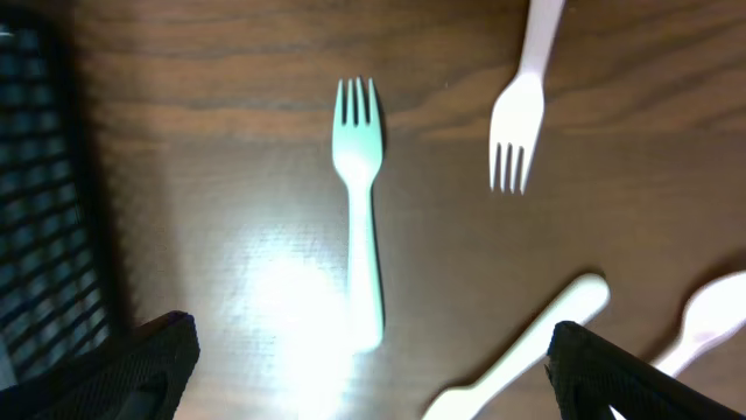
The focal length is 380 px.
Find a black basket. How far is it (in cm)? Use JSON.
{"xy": [63, 313], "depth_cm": 18.7}
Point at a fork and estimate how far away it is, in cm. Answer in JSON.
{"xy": [356, 133], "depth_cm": 20.0}
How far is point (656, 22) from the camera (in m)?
0.185
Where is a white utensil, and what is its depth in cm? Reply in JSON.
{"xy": [581, 299], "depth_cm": 22.6}
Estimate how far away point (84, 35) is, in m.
0.195
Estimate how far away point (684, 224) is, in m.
0.213
